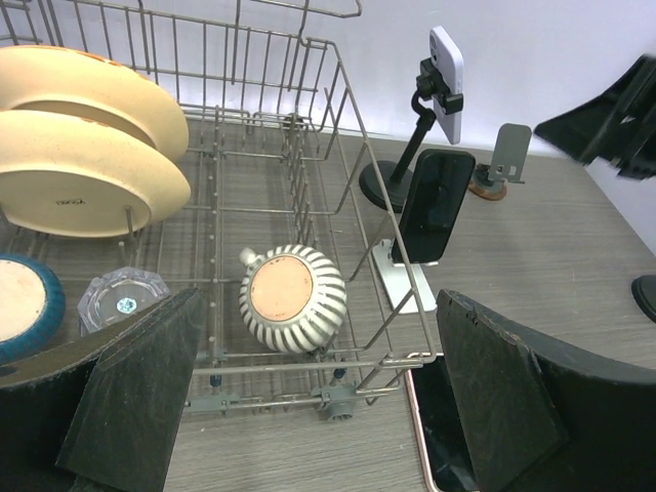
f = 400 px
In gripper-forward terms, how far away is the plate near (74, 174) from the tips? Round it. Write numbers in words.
sixteen centimetres
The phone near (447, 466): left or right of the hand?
right
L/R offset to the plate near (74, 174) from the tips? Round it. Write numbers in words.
left nineteen centimetres
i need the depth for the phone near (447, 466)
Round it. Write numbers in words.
forty-one centimetres
